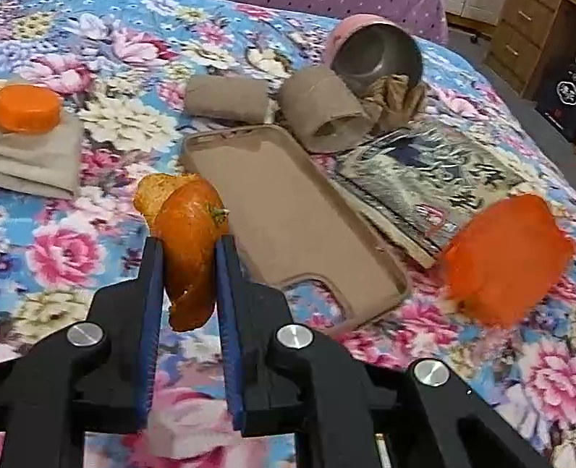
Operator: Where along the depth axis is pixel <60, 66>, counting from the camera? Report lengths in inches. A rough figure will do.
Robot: approximately 11 inches
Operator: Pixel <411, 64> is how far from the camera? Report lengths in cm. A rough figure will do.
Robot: approximately 33 centimeters
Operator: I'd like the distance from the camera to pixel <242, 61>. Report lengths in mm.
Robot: approximately 356 millimeters
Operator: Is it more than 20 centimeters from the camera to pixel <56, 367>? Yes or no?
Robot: no
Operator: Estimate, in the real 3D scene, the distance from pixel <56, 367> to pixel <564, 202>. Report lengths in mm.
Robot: approximately 385 millimeters
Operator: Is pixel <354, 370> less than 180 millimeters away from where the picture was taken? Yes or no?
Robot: yes
